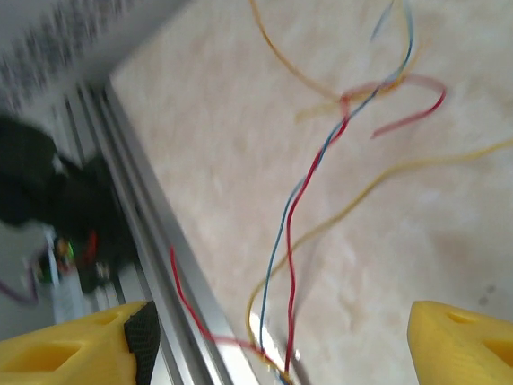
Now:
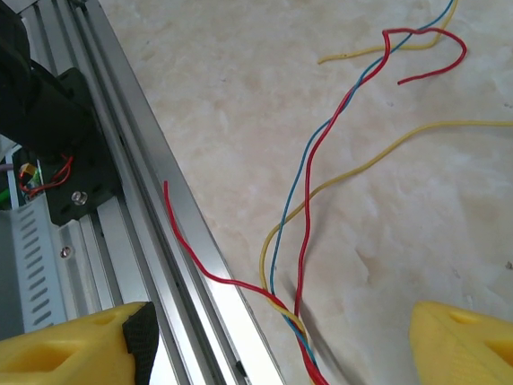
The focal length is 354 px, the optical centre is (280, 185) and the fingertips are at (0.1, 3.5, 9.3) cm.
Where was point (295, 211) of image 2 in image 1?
[280, 264]
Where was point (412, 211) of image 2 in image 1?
[387, 253]
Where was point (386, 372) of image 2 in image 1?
out of view
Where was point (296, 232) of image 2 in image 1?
[282, 283]
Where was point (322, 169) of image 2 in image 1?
[303, 220]
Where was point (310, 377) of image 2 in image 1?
out of view
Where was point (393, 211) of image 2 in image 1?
[369, 255]
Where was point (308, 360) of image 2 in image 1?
out of view
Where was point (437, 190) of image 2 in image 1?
[409, 230]
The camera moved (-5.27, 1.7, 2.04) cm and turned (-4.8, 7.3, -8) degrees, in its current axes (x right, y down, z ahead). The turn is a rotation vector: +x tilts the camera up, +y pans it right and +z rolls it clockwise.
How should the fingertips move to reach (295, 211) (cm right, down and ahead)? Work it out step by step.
Same point in image 1: (280, 264)
Lens distortion: small
Without the rotation = (280, 264) rotated by (4.8, -7.3, 8) degrees = (226, 230)
Parallax in x = 226 − 295 = -69 px
Pixels from centre = 226 − 280 = -54 px
Depth = (focal length × move right − pixels from centre × move ahead) ÷ parallax = (354 × (-5.27) − (-54) × 2.04) ÷ (-69) = (-1865.58 − (-110.16)) ÷ (-69) = -1755.42 ÷ (-69) = 25.4 cm
Right of the camera = (x − centre x) × depth ÷ focal length = (295 − 280) × 25.4 ÷ 354 = 1.1 cm
Down from the camera = (y − centre y) × depth ÷ focal length = (211 − 185) × 25.4 ÷ 354 = 1.9 cm
Offset = (right, down, depth) − fingertips = (1.1, 1.9, 25.4) − (0.1, 3.5, 9.3) = (1.0, -1.6, 16.1) cm
Is that point where the fingertips would close? no
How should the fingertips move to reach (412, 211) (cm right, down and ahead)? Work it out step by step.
Same point in image 1: (387, 253)
Lens distortion: small
Without the rotation = (387, 253) rotated by (4.8, -7.3, 8) degrees = (330, 232)
Parallax in x = 330 − 412 = -82 px
Pixels from centre = 330 − 280 = 50 px
Depth = (focal length × move right − pixels from centre × move ahead) ÷ parallax = (354 × (-5.27) − 50 × 2.04) ÷ (-82) = (-1865.58 − 102) ÷ (-82) = -1967.58 ÷ (-82) = 24.0 cm
Right of the camera = (x − centre x) × depth ÷ focal length = (412 − 280) × 24.0 ÷ 354 = 8.9 cm
Down from the camera = (y − centre y) × depth ÷ focal length = (211 − 185) × 24.0 ÷ 354 = 1.8 cm
Offset = (right, down, depth) − fingertips = (8.9, 1.8, 24.0) − (0.1, 3.5, 9.3) = (8.8, -1.7, 14.7) cm
Is that point where the fingertips would close? no
